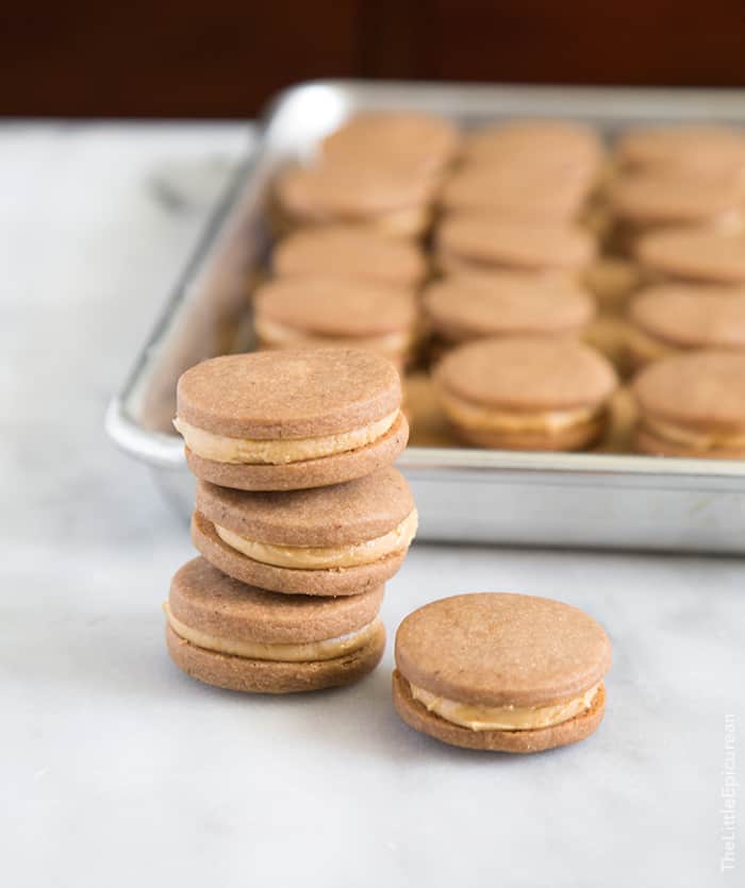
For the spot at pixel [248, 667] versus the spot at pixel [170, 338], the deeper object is the spot at pixel [170, 338].
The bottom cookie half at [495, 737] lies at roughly 47.8 cm from the camera.
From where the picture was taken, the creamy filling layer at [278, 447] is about 48.6 cm away.
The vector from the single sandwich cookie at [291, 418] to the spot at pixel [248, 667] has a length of 6.3 cm.
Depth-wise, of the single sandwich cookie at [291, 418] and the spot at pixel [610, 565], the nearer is the single sandwich cookie at [291, 418].
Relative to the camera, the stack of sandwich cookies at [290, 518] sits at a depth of 48.8 cm.
